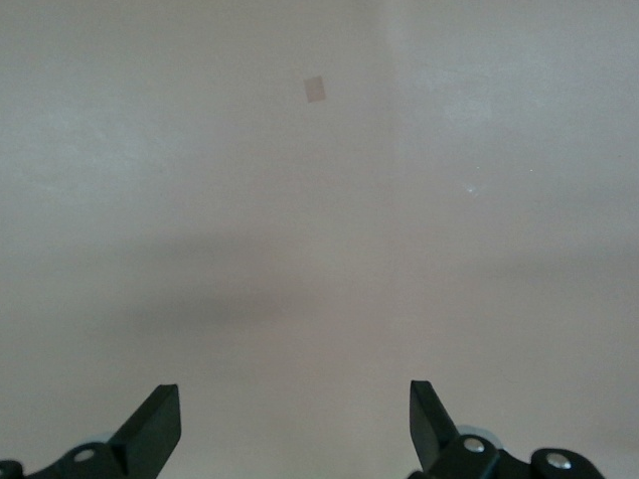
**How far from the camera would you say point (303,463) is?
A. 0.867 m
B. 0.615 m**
B. 0.615 m

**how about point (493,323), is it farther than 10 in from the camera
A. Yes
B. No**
A. Yes

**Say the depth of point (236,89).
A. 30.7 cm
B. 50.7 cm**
B. 50.7 cm

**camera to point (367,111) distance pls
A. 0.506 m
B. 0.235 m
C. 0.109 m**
A. 0.506 m

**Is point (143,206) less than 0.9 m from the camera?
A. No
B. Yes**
B. Yes

